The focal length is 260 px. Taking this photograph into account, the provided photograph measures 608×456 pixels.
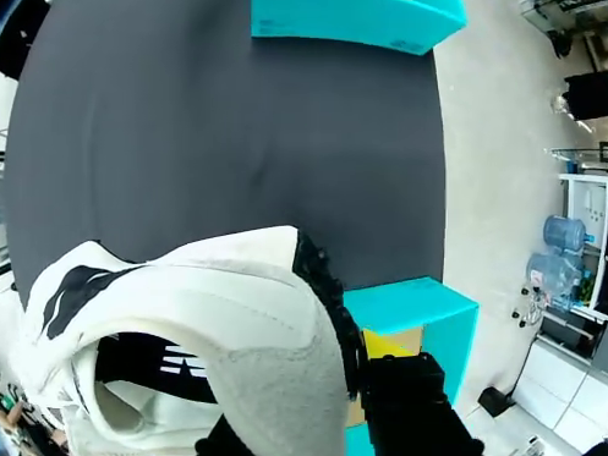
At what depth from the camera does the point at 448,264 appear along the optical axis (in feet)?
4.385

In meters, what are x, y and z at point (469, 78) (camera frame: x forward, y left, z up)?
(1.202, -1.021, 0.994)

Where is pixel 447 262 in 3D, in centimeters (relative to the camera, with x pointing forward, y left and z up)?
(133.4, -83.5, -20.0)

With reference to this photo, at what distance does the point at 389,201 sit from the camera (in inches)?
15.42

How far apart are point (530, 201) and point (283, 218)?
6.620 ft

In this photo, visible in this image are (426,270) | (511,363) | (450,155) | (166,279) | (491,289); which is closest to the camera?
(166,279)

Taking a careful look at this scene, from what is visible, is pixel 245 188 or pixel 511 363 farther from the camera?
pixel 511 363

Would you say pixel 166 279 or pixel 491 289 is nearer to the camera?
pixel 166 279

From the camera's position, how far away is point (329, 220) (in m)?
0.382

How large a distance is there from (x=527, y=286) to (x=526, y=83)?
1.751 m

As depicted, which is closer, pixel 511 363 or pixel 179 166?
pixel 179 166

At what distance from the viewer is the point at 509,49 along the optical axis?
120.3 centimetres

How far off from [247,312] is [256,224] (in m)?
0.305

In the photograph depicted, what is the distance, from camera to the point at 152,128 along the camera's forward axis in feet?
1.056

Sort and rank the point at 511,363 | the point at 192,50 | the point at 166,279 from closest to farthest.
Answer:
the point at 166,279 → the point at 192,50 → the point at 511,363

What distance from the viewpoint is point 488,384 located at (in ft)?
5.301

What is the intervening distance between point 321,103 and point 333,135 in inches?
2.11

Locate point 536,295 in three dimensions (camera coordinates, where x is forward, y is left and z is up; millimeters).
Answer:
(1468, -1960, -574)

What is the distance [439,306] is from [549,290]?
1944 millimetres

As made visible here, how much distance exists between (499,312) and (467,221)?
34.37 inches

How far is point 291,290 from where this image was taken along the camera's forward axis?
0.263 ft

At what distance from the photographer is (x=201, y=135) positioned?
0.336 m

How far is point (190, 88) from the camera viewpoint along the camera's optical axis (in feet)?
1.055
